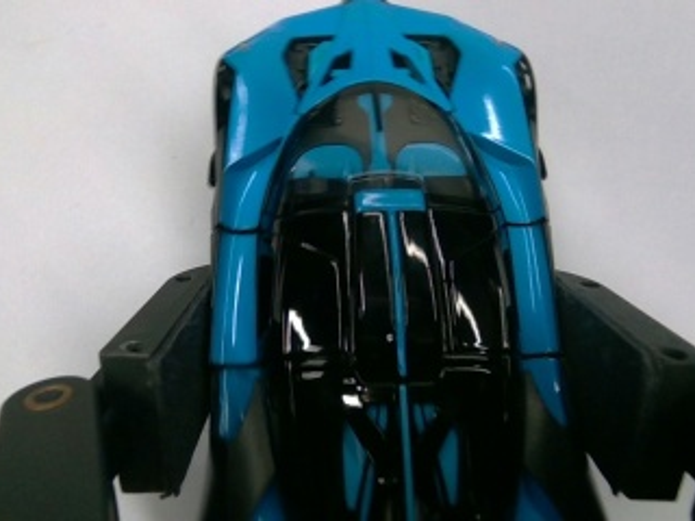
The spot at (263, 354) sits 7.4 centimetres from the camera.
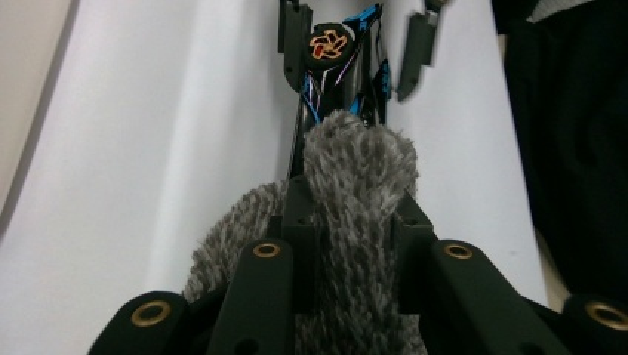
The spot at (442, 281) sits 6.5 centimetres from the camera.
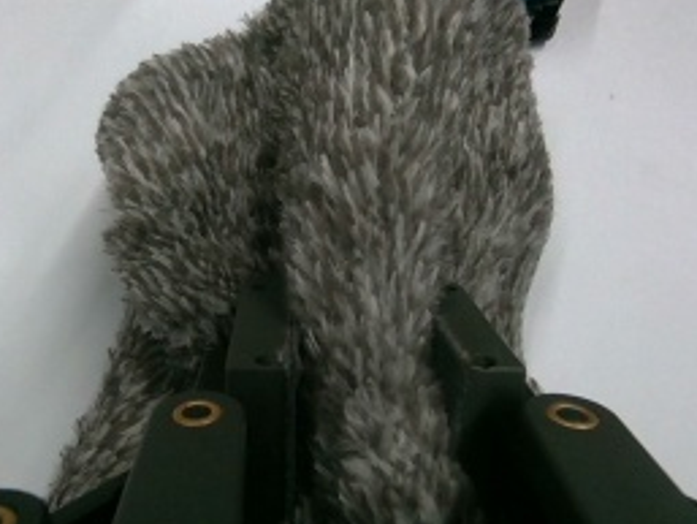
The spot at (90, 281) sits 13.6 centimetres from the camera.
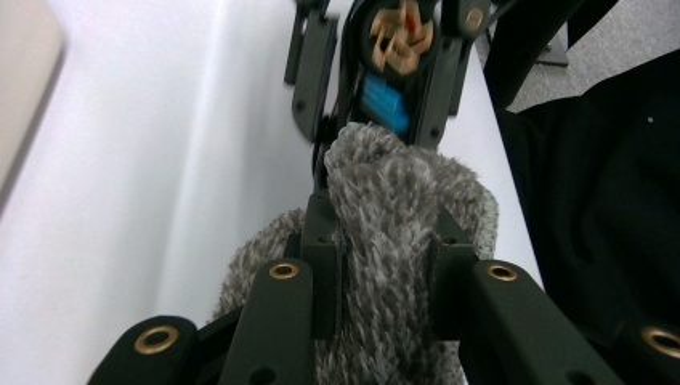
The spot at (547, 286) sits 27.7 centimetres from the camera.
